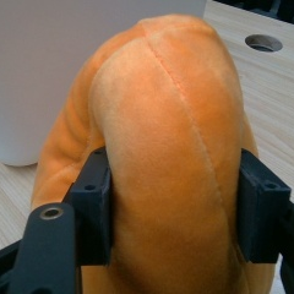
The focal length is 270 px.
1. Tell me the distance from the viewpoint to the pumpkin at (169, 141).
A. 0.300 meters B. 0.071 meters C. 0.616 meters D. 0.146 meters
B
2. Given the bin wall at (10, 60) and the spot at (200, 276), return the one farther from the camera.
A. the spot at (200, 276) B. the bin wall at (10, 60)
B
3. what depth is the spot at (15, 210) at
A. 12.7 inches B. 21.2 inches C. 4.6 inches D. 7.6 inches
D
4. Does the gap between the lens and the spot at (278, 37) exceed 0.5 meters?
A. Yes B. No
B
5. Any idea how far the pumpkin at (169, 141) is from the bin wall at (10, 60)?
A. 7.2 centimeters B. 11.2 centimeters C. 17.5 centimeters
B
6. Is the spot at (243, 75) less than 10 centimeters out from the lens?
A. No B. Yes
A
